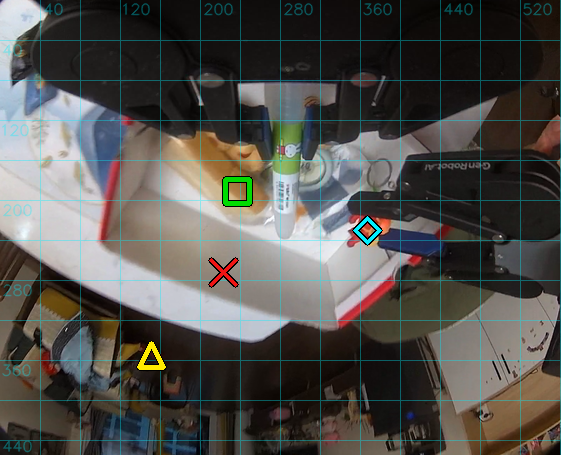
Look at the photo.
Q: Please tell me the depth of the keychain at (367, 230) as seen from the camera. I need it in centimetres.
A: 19.8 cm from the camera.
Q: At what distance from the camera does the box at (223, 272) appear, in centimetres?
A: Close to 26.6 cm.
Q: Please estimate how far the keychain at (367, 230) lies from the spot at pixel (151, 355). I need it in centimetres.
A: roughly 242.1 cm
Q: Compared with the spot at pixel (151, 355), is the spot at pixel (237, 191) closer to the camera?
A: yes
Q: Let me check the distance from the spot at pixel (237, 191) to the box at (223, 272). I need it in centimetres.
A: roughly 9.5 cm
